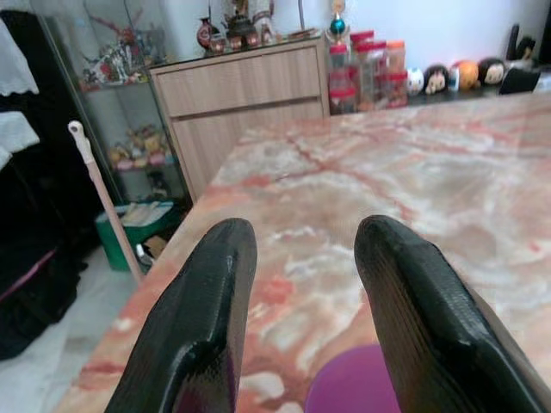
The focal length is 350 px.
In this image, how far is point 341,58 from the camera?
1.303 meters

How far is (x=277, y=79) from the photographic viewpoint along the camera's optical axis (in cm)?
112.9

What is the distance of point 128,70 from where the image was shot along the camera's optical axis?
59.20 inches

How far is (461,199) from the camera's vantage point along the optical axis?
44.7 centimetres

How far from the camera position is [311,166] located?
626mm

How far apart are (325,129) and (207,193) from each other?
1.166 ft

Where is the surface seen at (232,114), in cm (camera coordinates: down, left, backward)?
(-32.3, 15.4, -121.4)

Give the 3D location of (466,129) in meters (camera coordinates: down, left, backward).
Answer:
(-0.151, -0.365, -0.669)

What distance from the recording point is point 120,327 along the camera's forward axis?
0.341 metres

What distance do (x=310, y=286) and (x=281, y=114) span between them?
92.7 centimetres

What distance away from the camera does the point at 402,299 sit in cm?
7.0

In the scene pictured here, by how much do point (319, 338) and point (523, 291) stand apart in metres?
0.183

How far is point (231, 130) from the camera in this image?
1246 millimetres

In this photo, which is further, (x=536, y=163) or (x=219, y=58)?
(x=219, y=58)

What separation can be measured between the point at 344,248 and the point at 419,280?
33.6 cm

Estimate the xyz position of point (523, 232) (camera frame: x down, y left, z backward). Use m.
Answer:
(0.027, -0.262, -0.369)

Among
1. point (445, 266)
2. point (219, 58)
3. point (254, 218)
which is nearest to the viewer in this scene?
point (445, 266)

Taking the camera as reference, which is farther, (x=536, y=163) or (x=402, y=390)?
(x=536, y=163)

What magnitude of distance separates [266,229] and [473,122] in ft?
1.693

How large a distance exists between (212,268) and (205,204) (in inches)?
19.57

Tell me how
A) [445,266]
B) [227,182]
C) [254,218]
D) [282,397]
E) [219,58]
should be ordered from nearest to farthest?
[445,266] → [282,397] → [254,218] → [227,182] → [219,58]

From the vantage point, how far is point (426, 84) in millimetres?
1494
